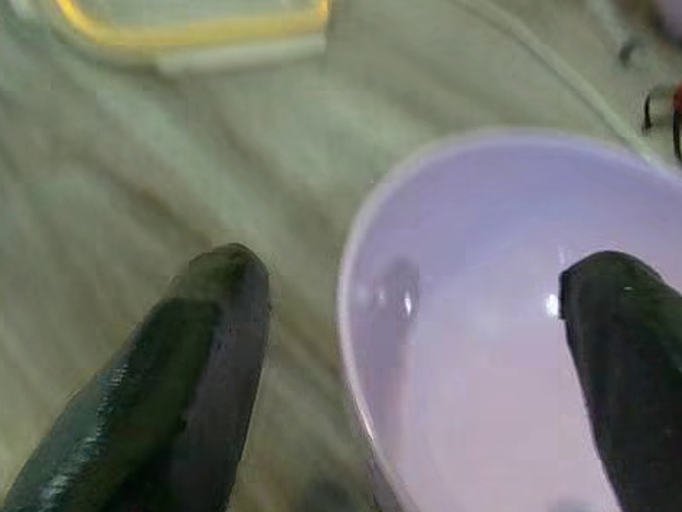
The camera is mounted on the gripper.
Please determine how far apart the spot at (253, 127) and the spot at (619, 489) are.
a: 10 cm b: 19 cm
Answer:
b: 19 cm
How far is the spot at (227, 326) from me, looking through this camera?
a: 2 cm b: 7 cm c: 3 cm d: 1 cm
Answer:
b: 7 cm
How far does the spot at (48, 156) lie from the point of view of this shot?
a: 21 cm b: 33 cm c: 13 cm
Answer:
a: 21 cm
